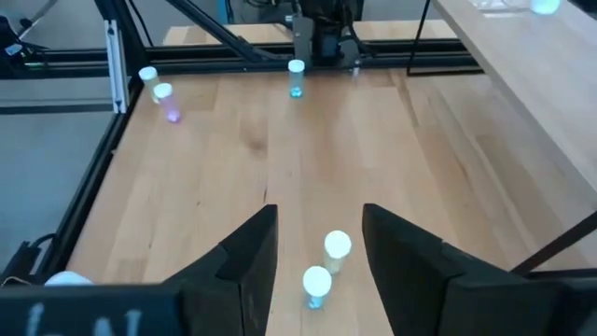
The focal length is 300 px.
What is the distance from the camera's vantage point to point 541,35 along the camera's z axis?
1.279 ft

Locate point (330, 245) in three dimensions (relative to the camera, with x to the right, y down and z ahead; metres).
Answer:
(0.033, 0.083, 0.306)

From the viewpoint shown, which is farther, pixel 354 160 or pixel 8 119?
pixel 8 119

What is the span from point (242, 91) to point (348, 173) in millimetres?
257

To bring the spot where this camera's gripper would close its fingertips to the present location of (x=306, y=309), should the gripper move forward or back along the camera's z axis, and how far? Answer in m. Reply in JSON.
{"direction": "forward", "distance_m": 0.213}

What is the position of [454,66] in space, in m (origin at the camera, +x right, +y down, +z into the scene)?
(0.314, -0.196, 0.598)

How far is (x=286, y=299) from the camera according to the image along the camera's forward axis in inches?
12.95

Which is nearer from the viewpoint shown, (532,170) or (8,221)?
(532,170)

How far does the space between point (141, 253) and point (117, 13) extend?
15.71 inches

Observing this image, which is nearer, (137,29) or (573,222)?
(573,222)

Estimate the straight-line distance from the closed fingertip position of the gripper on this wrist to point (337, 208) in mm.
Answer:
297

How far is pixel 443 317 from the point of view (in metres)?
0.06

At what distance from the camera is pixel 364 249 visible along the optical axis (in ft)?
1.19

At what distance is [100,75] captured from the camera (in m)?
0.59

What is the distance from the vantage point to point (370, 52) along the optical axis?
602mm

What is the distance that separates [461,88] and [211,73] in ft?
1.57

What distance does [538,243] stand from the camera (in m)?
0.37

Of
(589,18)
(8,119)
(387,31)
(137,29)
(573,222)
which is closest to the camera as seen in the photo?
(573,222)

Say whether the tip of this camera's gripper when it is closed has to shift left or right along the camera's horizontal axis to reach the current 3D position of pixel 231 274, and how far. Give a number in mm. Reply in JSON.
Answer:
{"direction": "left", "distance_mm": 24}

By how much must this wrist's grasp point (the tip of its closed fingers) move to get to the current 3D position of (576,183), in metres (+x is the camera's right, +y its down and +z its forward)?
(0.226, -0.002, 0.144)

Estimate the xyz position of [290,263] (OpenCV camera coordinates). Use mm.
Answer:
(-9, 117, 354)

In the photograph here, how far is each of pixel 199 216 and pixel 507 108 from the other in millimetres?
539

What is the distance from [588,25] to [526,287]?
54.9cm

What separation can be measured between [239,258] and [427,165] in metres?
0.43

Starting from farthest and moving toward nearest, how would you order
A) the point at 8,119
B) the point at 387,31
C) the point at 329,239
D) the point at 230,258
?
the point at 8,119 → the point at 387,31 → the point at 329,239 → the point at 230,258

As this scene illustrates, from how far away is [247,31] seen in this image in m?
0.69

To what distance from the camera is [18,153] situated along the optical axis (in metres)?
1.59
